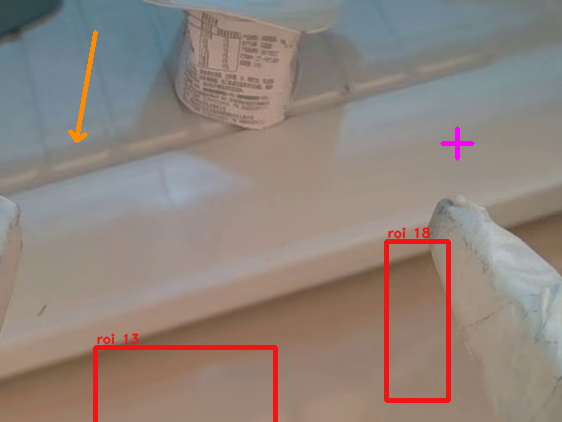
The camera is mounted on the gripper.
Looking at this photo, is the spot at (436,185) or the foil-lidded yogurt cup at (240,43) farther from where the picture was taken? The spot at (436,185).
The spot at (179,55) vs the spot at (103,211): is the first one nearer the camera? No.
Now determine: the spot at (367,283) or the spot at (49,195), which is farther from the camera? The spot at (367,283).
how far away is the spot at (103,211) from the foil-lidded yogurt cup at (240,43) 7.6 cm.
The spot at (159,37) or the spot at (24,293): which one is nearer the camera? The spot at (24,293).
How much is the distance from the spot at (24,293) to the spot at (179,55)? 11.7 cm.
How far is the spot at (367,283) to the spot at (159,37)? 13.8 cm.
